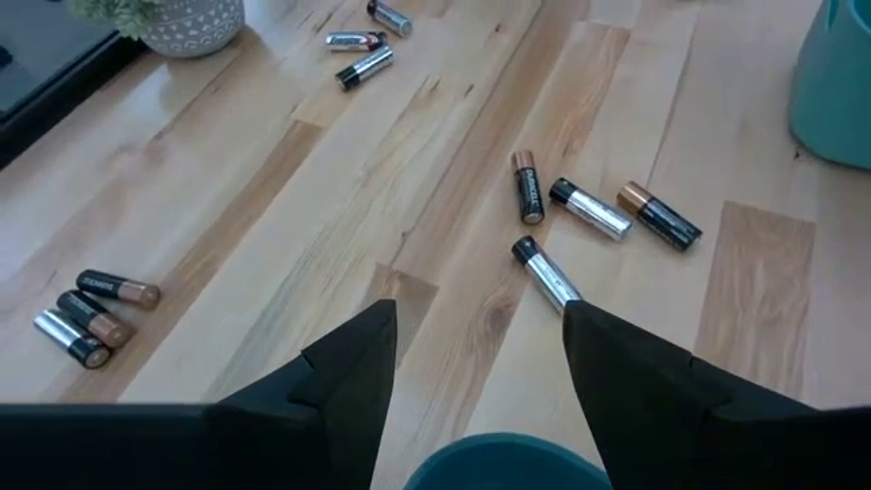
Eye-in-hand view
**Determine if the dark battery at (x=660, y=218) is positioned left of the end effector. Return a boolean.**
False

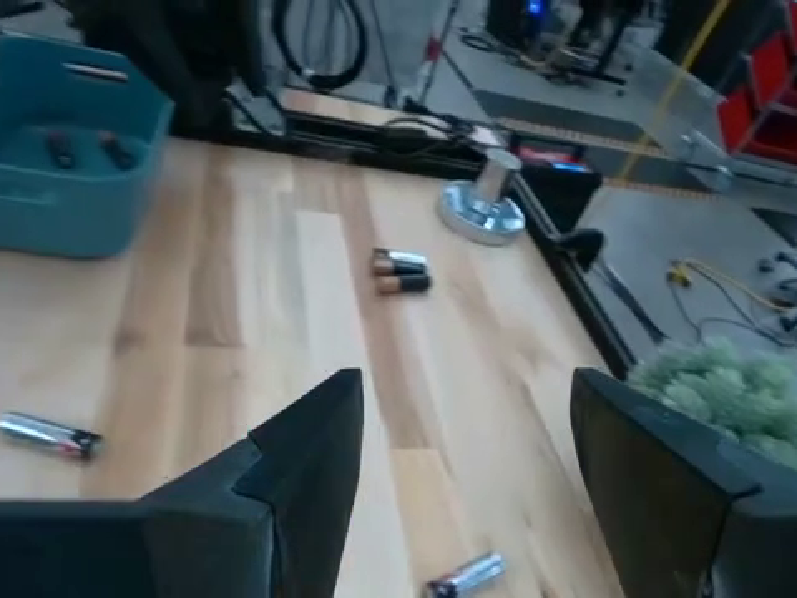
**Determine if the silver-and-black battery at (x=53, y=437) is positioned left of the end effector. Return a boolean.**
True

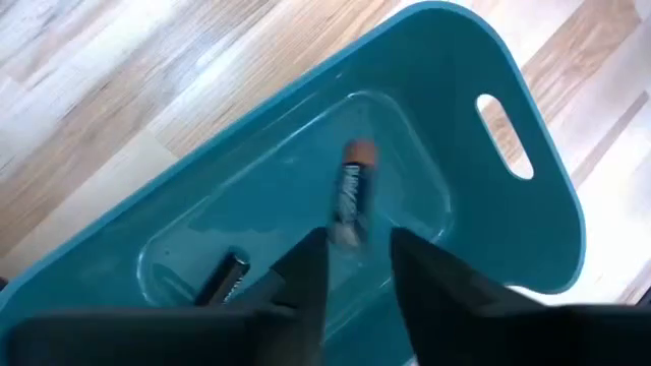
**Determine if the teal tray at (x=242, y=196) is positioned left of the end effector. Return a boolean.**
True

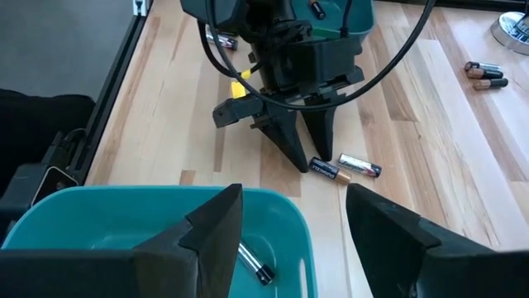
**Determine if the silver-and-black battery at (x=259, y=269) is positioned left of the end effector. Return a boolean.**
True

